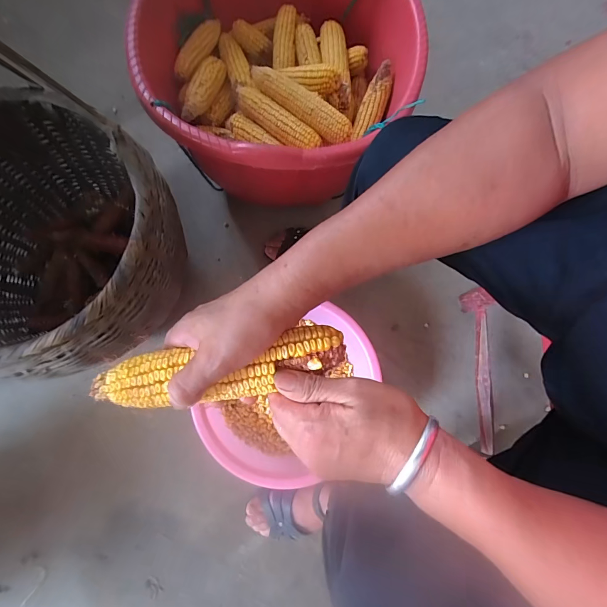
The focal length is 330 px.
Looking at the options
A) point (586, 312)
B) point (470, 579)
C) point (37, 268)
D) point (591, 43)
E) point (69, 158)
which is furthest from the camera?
point (37, 268)

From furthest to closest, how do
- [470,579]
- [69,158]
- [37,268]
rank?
[37,268] → [69,158] → [470,579]

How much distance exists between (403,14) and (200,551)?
3.457ft

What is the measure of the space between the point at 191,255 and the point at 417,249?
608mm

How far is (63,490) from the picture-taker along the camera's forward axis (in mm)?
641

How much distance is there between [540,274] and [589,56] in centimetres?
19.1

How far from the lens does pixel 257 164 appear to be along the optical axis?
491 mm

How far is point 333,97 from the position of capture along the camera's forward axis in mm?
618

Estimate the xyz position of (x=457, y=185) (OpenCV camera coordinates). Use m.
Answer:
(0.102, -0.078, 0.219)

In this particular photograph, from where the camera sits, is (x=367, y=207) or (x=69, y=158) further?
(x=69, y=158)

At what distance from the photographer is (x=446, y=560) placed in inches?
10.85

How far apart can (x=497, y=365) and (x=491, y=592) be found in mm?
571

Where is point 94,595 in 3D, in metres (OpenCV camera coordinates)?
(-0.384, 0.536, 0.608)

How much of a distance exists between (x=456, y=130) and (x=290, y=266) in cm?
14.6

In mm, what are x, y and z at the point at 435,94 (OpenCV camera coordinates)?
(356, -565, 895)

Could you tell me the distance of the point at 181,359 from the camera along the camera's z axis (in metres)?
0.251

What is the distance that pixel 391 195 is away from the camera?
0.745 feet

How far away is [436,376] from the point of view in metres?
0.726

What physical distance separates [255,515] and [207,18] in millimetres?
963

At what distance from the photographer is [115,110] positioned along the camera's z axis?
80.0 cm

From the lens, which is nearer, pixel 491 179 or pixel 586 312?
pixel 491 179

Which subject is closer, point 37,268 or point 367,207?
point 367,207

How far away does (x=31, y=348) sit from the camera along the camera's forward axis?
39.1cm
